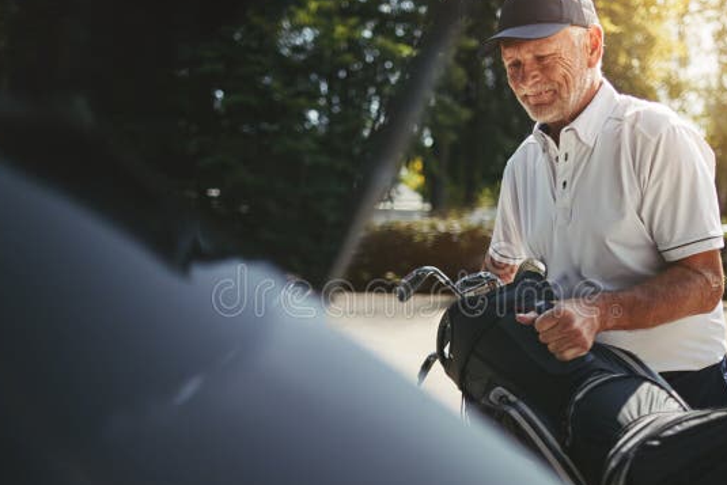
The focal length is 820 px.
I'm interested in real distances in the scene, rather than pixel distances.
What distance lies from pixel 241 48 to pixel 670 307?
130 cm

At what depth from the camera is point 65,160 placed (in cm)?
73

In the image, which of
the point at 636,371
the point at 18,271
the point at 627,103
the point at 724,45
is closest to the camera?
the point at 18,271

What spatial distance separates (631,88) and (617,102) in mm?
3611

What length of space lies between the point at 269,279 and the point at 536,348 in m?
0.58

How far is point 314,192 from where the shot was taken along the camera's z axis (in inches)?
299

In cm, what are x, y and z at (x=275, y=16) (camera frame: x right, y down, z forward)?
(-46, -118, 441)

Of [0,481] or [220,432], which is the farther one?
[220,432]

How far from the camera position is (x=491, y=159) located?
15443 millimetres

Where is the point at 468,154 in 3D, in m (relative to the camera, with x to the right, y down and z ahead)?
(2.26, -1.90, 17.71)

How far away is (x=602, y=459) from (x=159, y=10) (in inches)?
33.6

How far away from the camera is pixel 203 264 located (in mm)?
853

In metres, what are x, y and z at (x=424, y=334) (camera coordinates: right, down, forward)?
(0.20, 0.31, 2.71)

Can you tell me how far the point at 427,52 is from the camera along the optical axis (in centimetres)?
442

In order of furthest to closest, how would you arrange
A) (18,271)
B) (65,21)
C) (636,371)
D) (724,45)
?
1. (724,45)
2. (636,371)
3. (65,21)
4. (18,271)

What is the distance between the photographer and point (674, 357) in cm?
169

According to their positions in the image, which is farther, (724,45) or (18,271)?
(724,45)

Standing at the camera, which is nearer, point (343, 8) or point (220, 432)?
point (220, 432)

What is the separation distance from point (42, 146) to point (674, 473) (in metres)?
0.85

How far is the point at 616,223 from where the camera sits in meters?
1.57

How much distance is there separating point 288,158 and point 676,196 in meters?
3.92

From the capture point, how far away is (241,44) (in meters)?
2.16

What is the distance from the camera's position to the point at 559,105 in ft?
5.26
